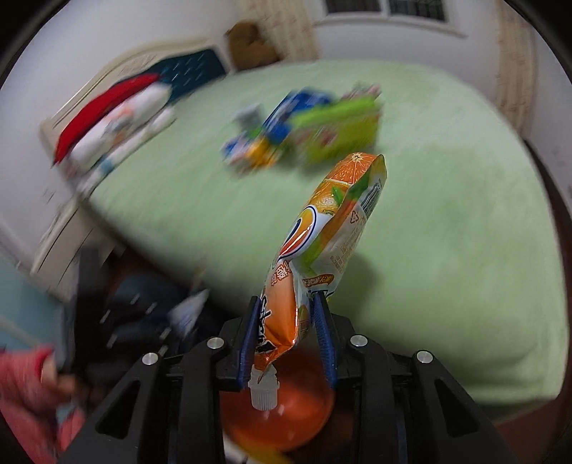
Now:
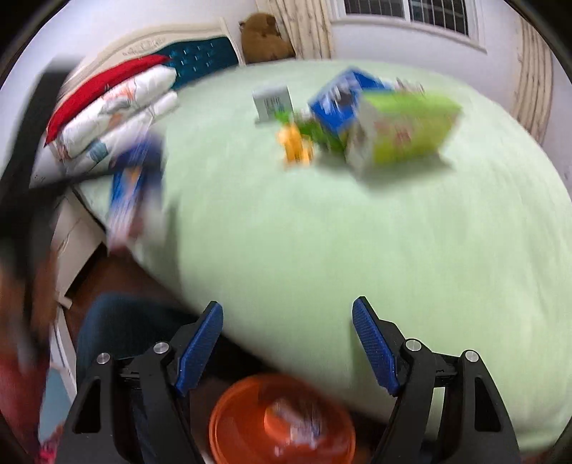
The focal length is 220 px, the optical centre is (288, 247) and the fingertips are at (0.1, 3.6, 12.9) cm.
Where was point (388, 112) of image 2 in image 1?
[307, 125]
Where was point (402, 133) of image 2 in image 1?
[326, 136]
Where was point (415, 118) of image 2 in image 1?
[332, 125]
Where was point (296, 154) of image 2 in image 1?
[260, 161]
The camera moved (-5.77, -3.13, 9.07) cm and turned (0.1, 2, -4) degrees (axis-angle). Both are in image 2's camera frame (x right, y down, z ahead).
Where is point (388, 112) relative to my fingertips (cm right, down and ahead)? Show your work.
In image 1: (307, 125)
Lens distortion: too large to triangulate
Depth ≈ 14.7 cm
Right of the camera ≈ 8.5 cm
Down from the camera ≈ -11.5 cm
Offset = (right, down, depth) - fingertips = (8.5, -11.5, 14.7) - (0.1, 3.6, 12.9) = (8.4, -15.1, 1.8) cm
Between the fingers? no
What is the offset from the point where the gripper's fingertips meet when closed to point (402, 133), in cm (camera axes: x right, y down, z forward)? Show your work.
In image 1: (326, 136)
Lens distortion: too large to triangulate
Depth ≈ 17.1 cm
Right of the camera ≈ 11.0 cm
Down from the camera ≈ -11.0 cm
Offset = (right, down, depth) - fingertips = (11.0, -11.0, 17.1) - (0.1, 3.6, 12.9) = (10.9, -14.6, 4.2) cm
Between the fingers? no
